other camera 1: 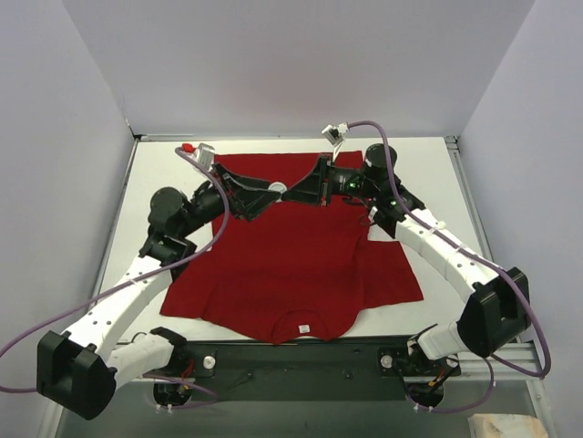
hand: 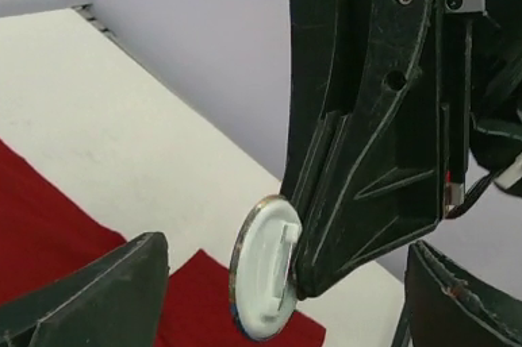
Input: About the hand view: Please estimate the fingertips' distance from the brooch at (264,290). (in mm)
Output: 15
